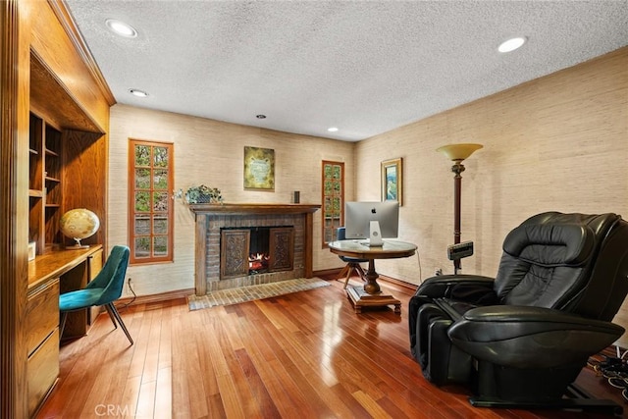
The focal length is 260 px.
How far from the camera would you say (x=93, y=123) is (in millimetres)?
2668

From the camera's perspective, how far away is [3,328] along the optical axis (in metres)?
1.18

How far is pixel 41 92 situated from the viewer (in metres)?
2.01

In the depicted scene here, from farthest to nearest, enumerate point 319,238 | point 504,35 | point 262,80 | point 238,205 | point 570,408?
1. point 319,238
2. point 238,205
3. point 262,80
4. point 504,35
5. point 570,408

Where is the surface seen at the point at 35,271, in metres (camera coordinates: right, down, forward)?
(-1.95, 0.43, 1.83)

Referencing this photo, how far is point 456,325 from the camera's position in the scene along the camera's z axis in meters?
1.56

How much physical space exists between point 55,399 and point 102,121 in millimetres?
2628

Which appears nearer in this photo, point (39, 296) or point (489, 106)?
point (39, 296)

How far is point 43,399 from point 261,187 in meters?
3.16

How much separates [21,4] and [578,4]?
313 centimetres

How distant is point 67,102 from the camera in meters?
2.17

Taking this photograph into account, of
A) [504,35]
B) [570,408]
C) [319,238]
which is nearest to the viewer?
[570,408]

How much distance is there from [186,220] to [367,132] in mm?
3224

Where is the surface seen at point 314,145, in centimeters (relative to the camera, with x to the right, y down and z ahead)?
(1, -117, 479)

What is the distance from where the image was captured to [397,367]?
204cm

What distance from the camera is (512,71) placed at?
2.47m

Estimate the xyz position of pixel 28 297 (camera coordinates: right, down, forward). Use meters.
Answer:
(-1.63, 0.51, 1.49)

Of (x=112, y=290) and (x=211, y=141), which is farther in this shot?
(x=211, y=141)

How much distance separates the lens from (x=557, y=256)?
1.74m

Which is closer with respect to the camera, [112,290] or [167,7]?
[167,7]

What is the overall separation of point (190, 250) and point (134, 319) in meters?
1.05

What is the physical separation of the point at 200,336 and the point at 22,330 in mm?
1425

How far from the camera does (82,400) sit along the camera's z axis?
1683mm
